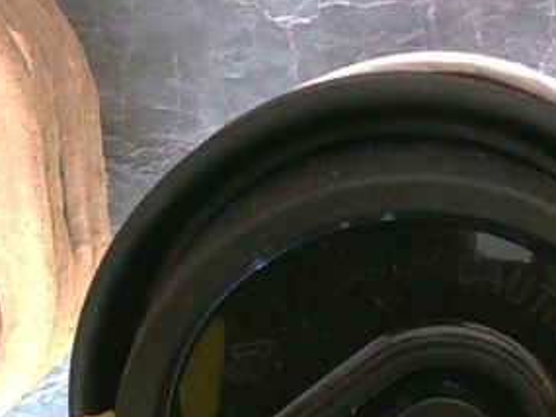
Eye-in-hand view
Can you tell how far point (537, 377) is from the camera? ~84 millimeters
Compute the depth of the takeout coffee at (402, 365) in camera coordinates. ~84 millimeters
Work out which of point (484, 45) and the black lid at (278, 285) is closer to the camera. the black lid at (278, 285)
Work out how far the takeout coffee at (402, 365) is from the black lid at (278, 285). ~16 millimeters
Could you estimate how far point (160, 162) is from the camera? ~220 millimeters
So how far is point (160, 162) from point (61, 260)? ~63 millimeters
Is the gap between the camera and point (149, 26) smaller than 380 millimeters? yes
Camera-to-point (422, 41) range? ~203 millimeters
